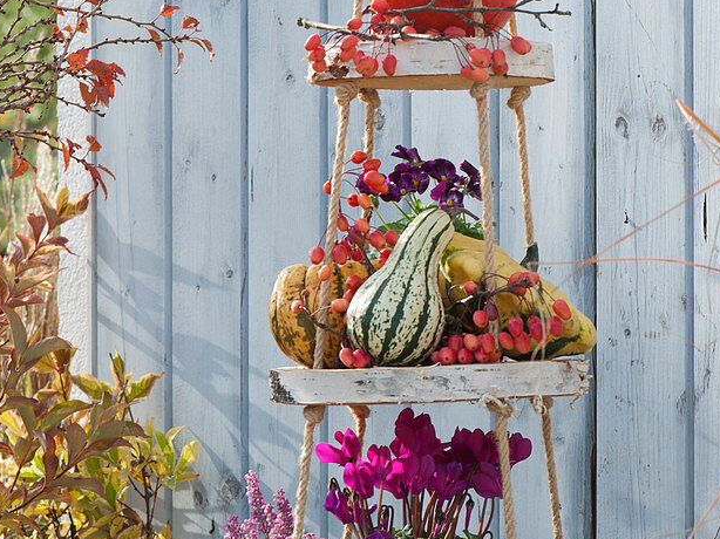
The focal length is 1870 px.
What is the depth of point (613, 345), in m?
2.29
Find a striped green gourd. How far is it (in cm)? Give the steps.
Position in the image: (403, 297)
Endpoints: (375, 364), (437, 206)
Size in the image = √((437 - 375)² + (364 - 206)²) = 170 px
Real size ≈ 16.5 cm
Depth = focal length · real size / size in the image = 1870 · 16.5 / 170 = 181.5 cm
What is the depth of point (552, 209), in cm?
234.2
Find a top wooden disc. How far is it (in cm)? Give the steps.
Position in the image: (436, 67)
Endpoints: (307, 73), (552, 65)
Size in the image = √((552 - 307)² + (73 - 65)²) = 245 px
Real size ≈ 24.2 cm
Depth = focal length · real size / size in the image = 1870 · 24.2 / 245 = 184.7 cm
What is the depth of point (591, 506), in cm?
229.3
